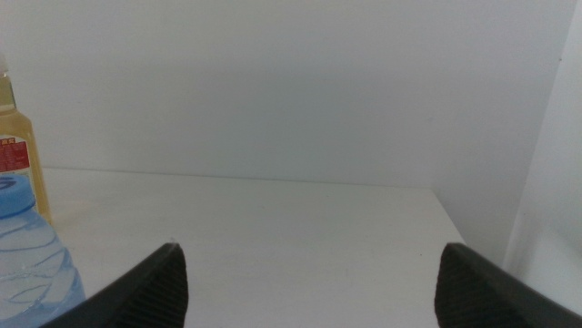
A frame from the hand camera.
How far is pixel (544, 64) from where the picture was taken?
0.584 m

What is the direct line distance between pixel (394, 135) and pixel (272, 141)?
0.191 m

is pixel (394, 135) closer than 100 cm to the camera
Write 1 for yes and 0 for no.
1

